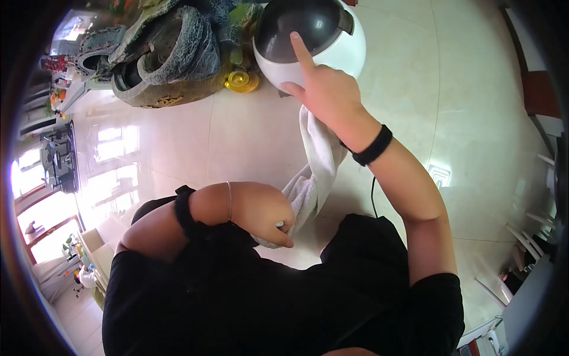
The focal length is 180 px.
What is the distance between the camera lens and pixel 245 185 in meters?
0.207

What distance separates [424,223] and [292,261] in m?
0.570

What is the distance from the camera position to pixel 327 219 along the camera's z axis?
638 millimetres

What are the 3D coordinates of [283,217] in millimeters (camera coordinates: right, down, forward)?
(-10, 52, 242)

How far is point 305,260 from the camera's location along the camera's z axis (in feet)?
2.242

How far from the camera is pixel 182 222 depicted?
19.5cm

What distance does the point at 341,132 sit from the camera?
0.795ft

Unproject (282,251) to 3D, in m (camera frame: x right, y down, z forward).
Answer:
(-0.033, 0.287, 0.672)

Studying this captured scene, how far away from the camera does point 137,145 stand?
11.002 ft

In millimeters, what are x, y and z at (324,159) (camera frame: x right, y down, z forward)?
(67, -38, 360)

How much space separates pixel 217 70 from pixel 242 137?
11.66 inches

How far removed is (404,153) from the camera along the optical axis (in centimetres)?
23.0

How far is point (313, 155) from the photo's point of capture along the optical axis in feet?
1.218

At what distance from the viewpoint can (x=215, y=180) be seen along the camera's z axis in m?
0.708

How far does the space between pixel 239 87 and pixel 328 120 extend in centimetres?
39.8
